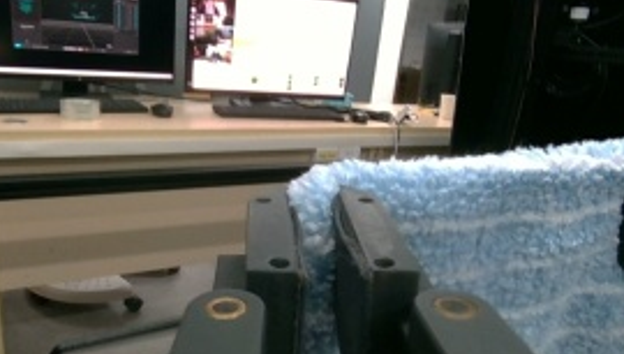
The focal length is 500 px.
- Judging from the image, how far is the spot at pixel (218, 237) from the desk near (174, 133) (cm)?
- They're about 36 centimetres apart.
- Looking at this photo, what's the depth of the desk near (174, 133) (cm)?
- I'd say 129 centimetres.
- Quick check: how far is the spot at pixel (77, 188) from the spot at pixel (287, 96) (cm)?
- They're about 105 centimetres apart.
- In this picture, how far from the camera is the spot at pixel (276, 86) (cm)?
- Around 180 centimetres.
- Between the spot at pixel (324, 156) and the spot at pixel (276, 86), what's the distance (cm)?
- 38 centimetres
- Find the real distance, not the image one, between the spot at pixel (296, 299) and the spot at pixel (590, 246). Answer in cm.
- 10 centimetres
